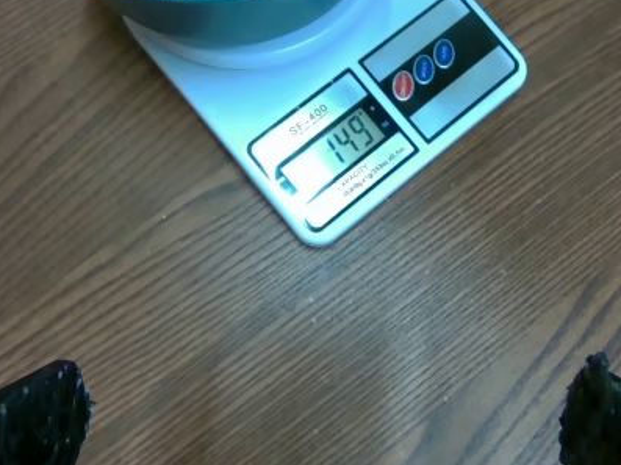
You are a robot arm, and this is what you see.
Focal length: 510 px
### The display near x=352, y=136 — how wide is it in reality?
Around 2.1 centimetres, I'd say.

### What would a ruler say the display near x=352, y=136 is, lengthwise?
It comes to about 5.2 centimetres.

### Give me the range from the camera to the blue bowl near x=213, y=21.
Close to 19.6 centimetres.

